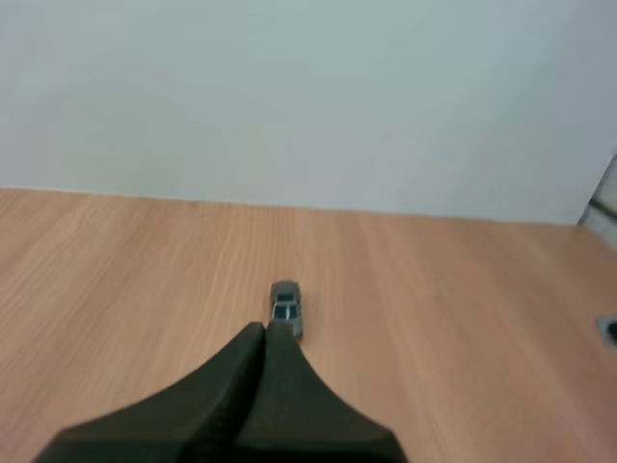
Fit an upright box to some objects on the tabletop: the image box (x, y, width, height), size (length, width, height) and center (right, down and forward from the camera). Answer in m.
- gray toy car: [270, 281, 33, 59], [0.055, 0.025, 0.021], [-0.019, 0.067, 0.316] m

